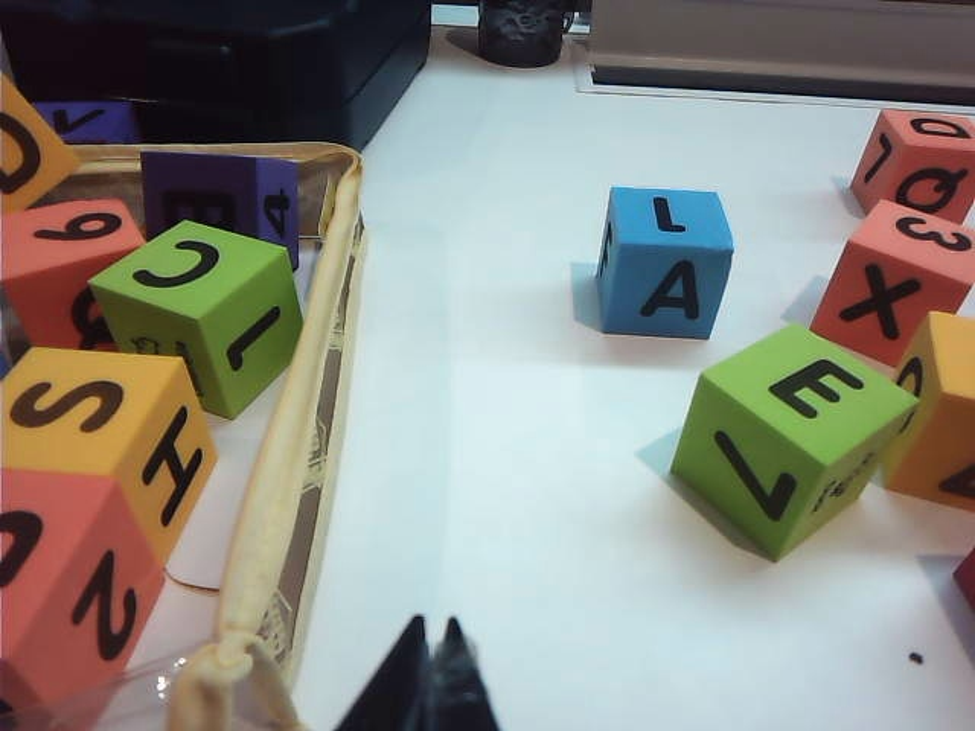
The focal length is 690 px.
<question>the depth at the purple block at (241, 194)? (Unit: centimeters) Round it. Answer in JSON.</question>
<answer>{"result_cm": 30}</answer>
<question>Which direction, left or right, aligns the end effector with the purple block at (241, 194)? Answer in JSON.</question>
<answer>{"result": "left"}</answer>
